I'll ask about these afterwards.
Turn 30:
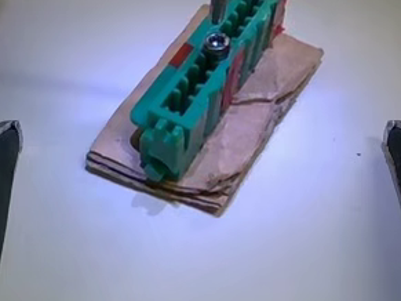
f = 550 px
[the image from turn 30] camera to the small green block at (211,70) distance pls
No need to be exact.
98 mm.
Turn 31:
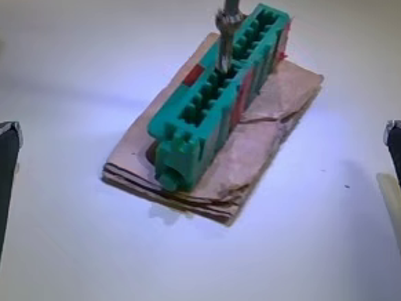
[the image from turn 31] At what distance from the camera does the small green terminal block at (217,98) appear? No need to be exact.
103 mm.
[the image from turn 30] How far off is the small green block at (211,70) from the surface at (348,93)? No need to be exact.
36 mm.
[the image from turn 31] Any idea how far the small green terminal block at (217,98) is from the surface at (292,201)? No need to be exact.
25 mm.
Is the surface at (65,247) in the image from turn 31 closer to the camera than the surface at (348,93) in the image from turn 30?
Yep.
